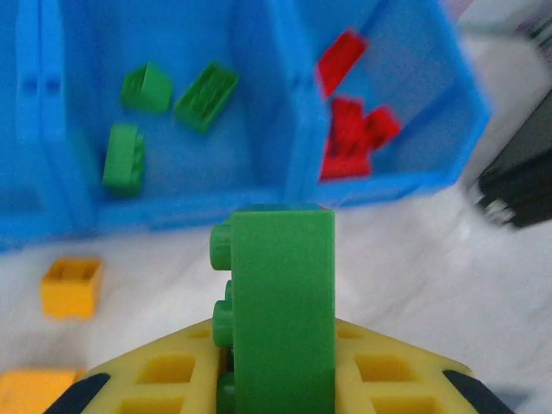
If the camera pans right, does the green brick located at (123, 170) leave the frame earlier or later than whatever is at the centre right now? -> Earlier.
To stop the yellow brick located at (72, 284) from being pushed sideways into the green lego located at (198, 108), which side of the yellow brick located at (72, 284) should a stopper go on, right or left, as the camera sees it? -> Right.
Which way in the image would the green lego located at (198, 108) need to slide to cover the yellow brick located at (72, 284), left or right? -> Left.
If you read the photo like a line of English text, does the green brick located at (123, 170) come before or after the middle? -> Before.
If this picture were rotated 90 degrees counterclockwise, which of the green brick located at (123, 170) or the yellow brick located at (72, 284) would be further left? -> The green brick.
